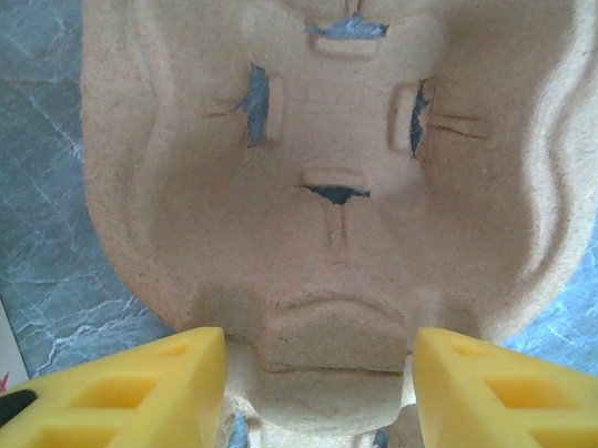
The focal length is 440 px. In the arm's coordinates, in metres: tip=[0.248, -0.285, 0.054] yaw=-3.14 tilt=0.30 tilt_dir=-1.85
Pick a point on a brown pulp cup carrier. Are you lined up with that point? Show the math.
Brown pulp cup carrier: at (507, 13)
Going straight down, the gripper lands at: (318, 347)
Error right in the picture ~ 0.043 m
Error up in the picture ~ 0.071 m
Picture right, in the arm's axes = (cos(yaw), sin(yaw)) = (cos(-3.14), sin(-3.14)) = (-1.000, -0.002)
Picture up, in the arm's axes = (-sin(yaw), cos(yaw)) = (0.002, -1.000)
Move = error right * picture right + error up * picture up = 0.043 * (-1.000, -0.002) + 0.071 * (0.002, -1.000) = (-0.043, -0.071) m
Target = tip + move = (0.248, -0.285) + (-0.043, -0.071) = (0.205, -0.356) m
Length of the move = sqrt((-0.043)**2 + (-0.071)**2) = 0.083 m
Lined up (within 0.02 m)? 0.083 >= 0.02, so no
